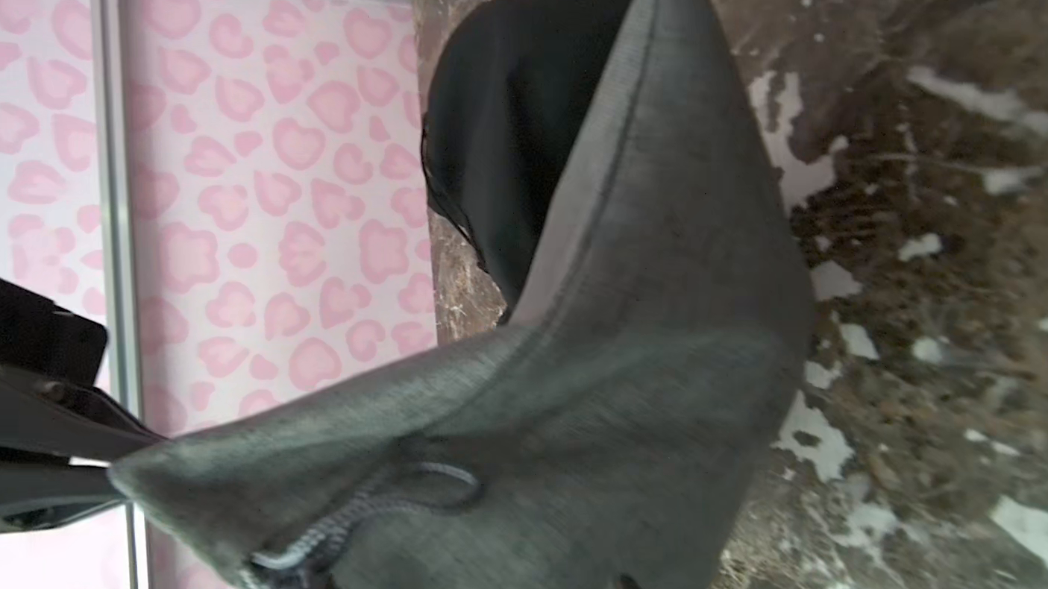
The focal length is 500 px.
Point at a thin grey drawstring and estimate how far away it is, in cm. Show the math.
Position in the image: (315, 551)
Opposite edges: (254, 563), (466, 469)
Span in the image = √((466 − 254)² + (563 − 469)²) = 232 px
Real span ≈ 5.5 cm
Distance = focal length × real span / span in the image = 500 × 5.5 / 232 = 11.9 cm
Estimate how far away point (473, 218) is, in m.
0.345
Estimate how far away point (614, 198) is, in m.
0.124
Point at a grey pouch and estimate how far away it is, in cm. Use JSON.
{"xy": [609, 411], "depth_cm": 12.6}
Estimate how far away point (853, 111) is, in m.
0.174
